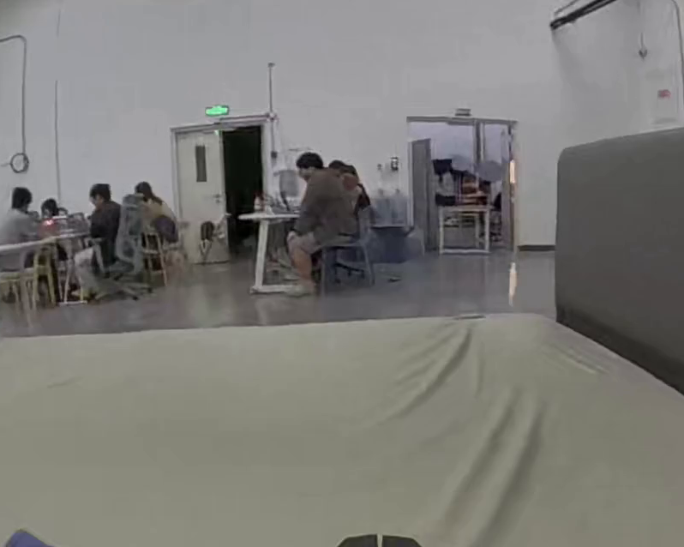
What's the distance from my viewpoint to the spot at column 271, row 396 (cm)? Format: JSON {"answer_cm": 88.7}
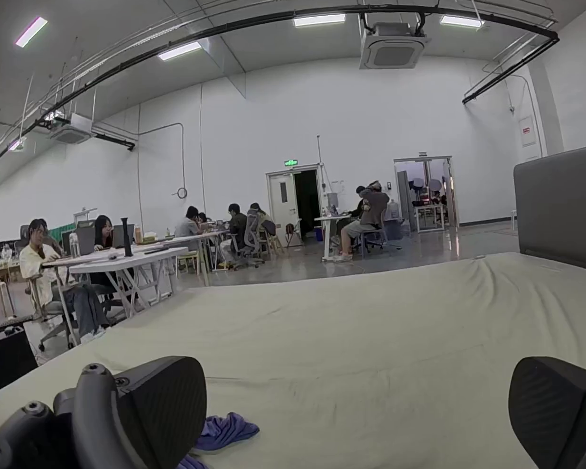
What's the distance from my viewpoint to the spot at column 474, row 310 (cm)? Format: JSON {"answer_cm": 65.5}
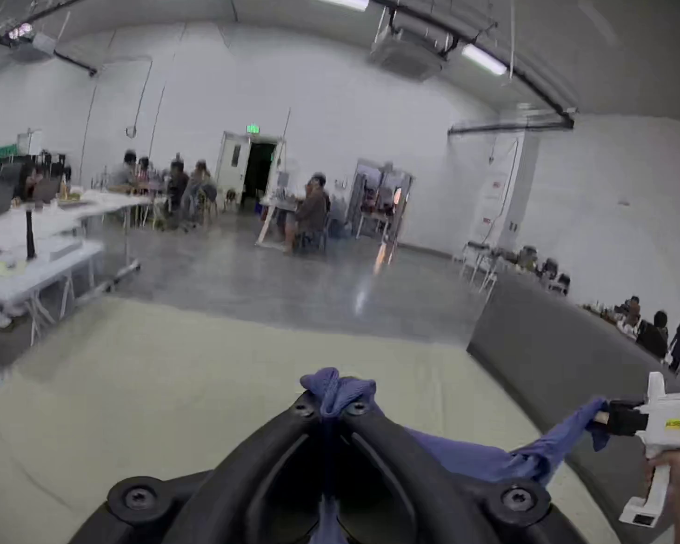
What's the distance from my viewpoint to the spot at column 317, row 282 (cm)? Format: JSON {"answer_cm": 330.5}
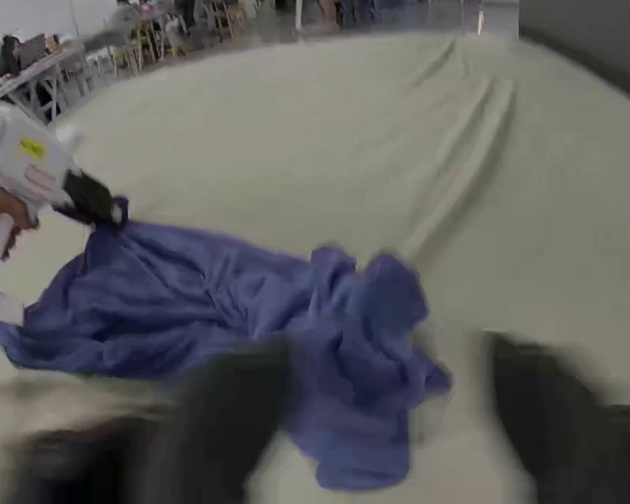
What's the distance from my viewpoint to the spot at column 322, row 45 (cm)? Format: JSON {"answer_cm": 99.4}
